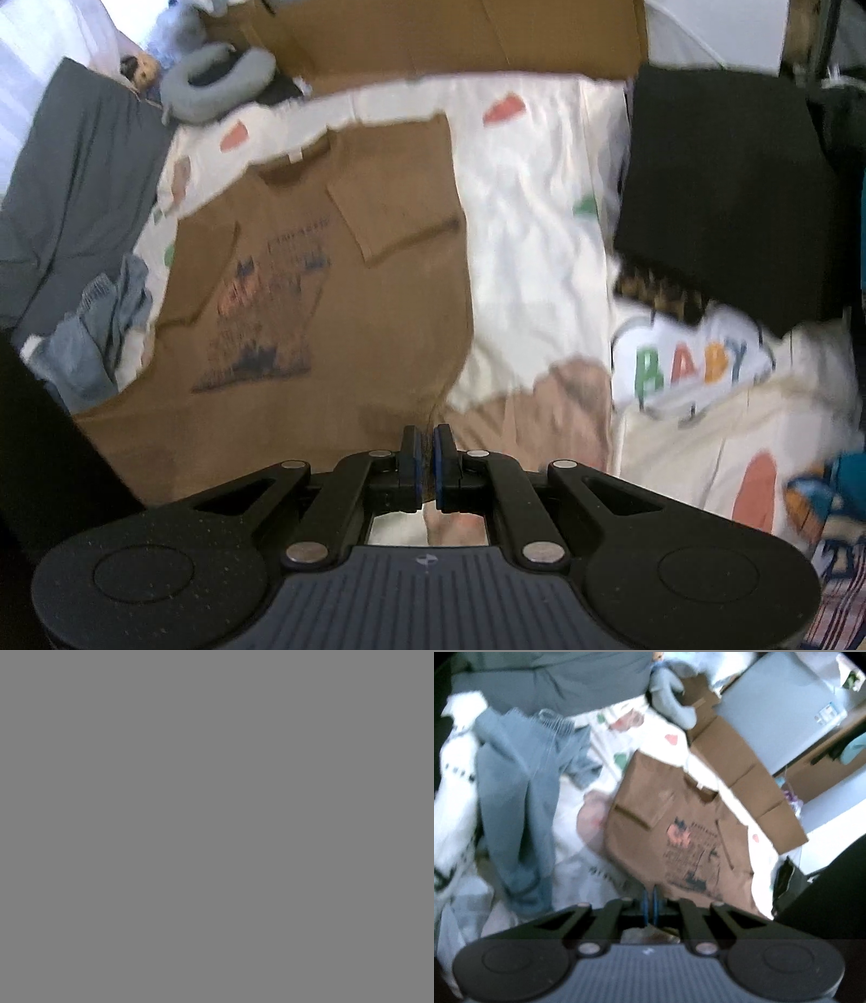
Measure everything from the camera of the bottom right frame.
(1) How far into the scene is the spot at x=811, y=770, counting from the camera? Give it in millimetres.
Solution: 781
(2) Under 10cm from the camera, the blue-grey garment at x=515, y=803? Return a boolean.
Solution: False
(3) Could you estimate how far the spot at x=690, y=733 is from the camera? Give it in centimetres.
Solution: 87.1
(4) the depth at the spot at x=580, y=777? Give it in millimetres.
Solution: 427
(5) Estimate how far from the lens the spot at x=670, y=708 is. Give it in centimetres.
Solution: 62.8
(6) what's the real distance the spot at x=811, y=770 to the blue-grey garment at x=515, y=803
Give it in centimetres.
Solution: 127.5
